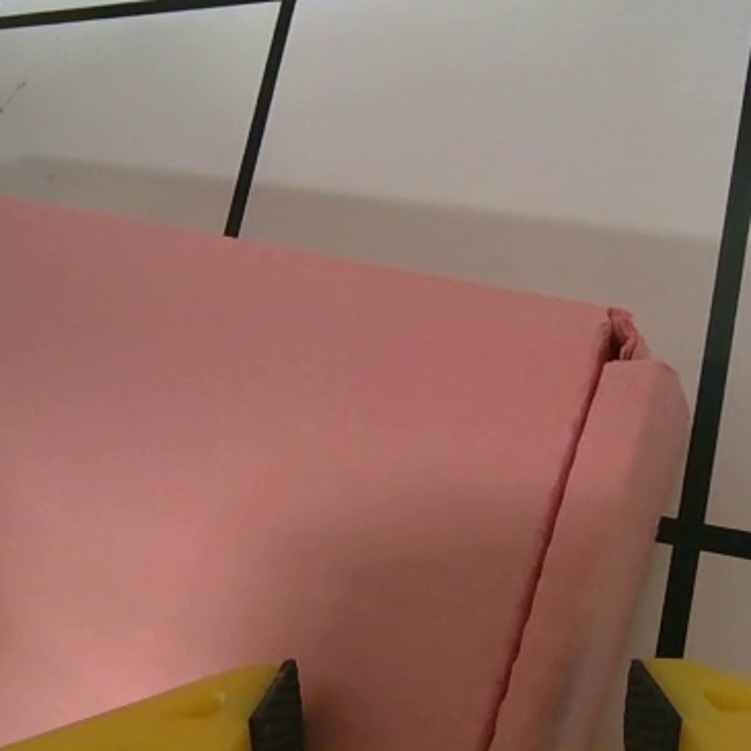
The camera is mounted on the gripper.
Along the gripper's pointing direction, how far is the fingertip plane from the pink paper box seen at column 138, row 457? (Unit: cm) Leave out the unit.
3.3

Teleop question: on the wrist feed, do I drive up or down to aim at the pink paper box seen at column 138, row 457?
up

Does the end effector need a leftward or rightward shift to align with the pink paper box seen at column 138, row 457?
left

